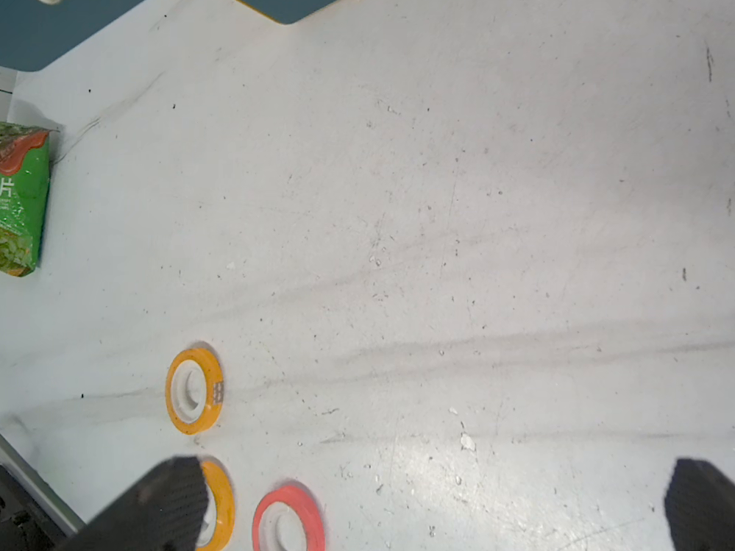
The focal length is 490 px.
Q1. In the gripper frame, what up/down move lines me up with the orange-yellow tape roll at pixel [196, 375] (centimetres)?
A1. Move the gripper 17.5 cm down.

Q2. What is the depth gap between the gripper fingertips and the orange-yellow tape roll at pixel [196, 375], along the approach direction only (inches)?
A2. That'd be 8.1 in.

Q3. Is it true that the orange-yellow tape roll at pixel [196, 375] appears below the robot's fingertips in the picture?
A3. No.

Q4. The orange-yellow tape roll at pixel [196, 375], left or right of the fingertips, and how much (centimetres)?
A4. 17.6 cm to the left, more or less.

